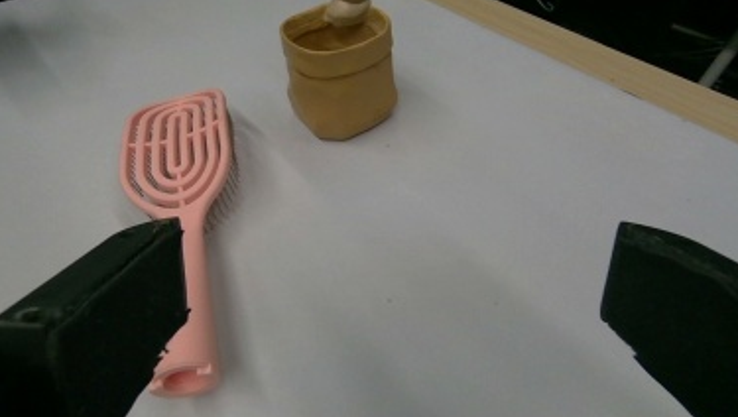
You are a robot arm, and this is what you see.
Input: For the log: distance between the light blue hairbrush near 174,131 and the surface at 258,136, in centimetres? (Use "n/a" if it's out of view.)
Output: n/a
Input: camera to the hairbrush near 180,189 distance pls
Measure in centimetres. (Use "n/a" if it's out of view.)
Output: approx. 26.0 cm
